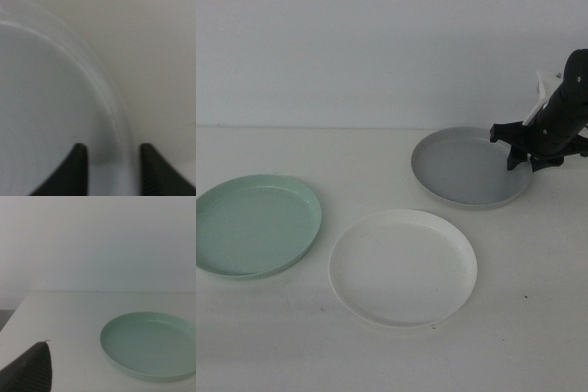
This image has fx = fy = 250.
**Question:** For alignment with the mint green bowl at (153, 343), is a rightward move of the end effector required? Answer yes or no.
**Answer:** Yes.

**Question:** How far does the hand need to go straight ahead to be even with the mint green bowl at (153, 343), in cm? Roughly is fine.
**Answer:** Approximately 28 cm.

